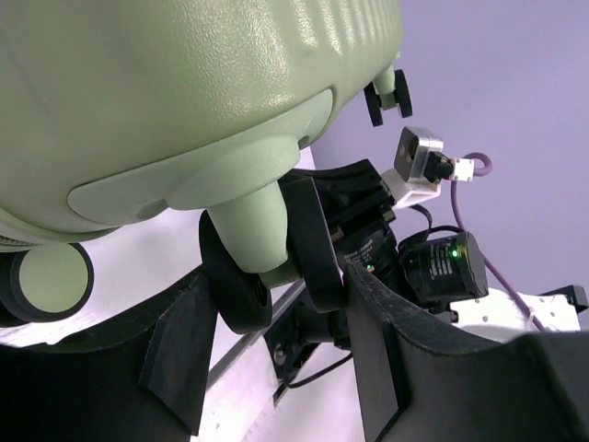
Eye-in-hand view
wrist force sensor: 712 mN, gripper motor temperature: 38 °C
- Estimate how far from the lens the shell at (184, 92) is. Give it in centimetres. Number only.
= 8.3
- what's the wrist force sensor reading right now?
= 712 mN
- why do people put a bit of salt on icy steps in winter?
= salt lowers the freezing point of water, so it helps the ice melt and makes the steps less slippery.
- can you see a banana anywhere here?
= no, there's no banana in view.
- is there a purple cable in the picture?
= yes, there's a purple cable over on the right side.
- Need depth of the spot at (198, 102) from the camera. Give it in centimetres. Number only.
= 8.4
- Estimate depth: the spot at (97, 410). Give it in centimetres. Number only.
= 6.1
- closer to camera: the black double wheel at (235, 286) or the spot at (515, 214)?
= black double wheel at (235, 286)
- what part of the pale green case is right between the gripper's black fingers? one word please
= wheel
